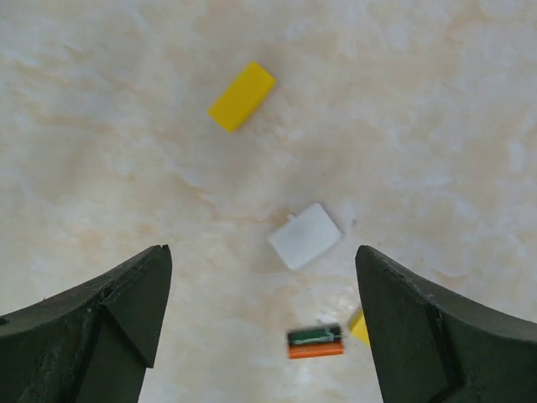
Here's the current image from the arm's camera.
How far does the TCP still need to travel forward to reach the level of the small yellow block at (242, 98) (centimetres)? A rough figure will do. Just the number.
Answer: 16
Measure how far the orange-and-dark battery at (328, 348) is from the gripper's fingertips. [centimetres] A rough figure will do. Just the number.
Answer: 16
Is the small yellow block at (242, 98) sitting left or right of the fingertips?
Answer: left
